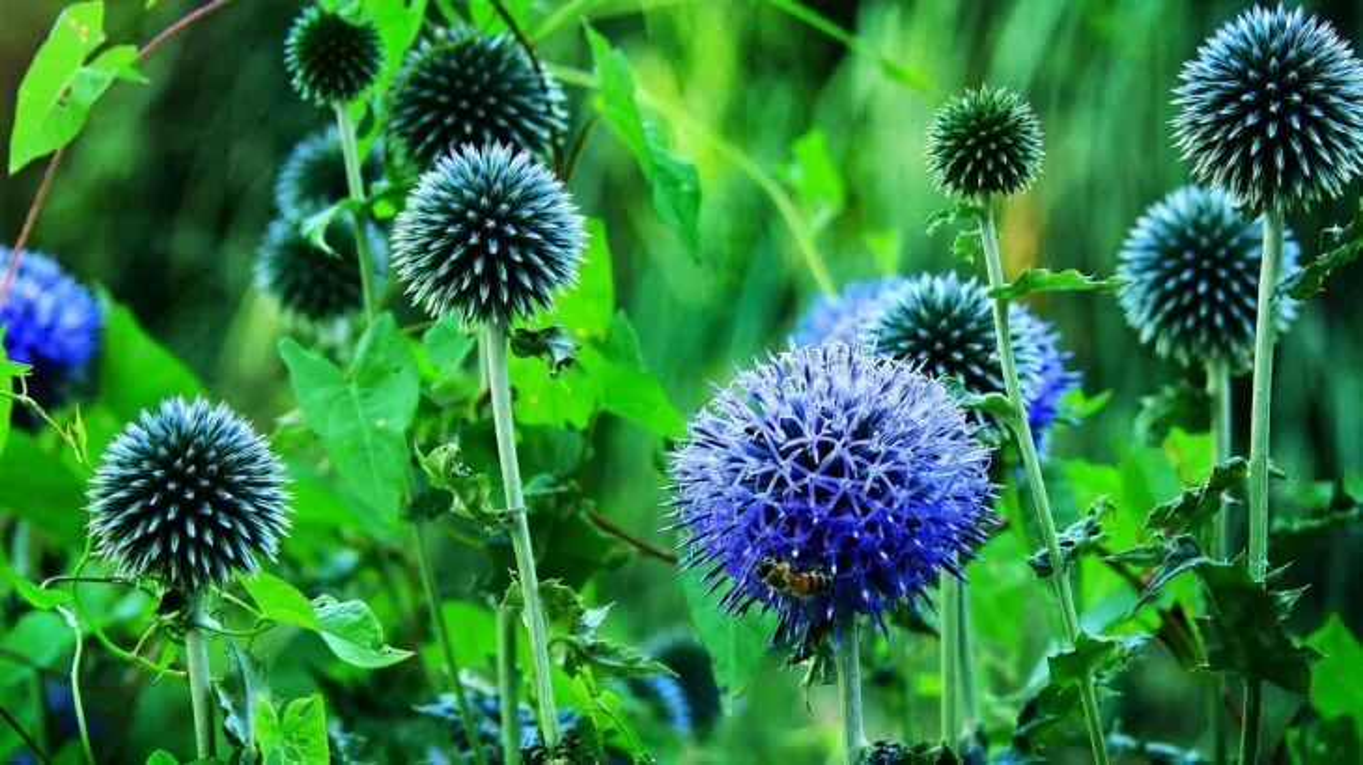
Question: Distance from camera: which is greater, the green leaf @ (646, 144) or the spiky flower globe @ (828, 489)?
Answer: the green leaf

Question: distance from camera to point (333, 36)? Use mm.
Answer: 435 mm

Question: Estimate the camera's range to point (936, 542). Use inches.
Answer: 13.8 in

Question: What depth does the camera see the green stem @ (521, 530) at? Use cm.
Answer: 36.3 cm

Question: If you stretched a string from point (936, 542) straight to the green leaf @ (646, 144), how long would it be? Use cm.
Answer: 11.2 cm

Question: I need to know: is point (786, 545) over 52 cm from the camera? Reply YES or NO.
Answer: NO

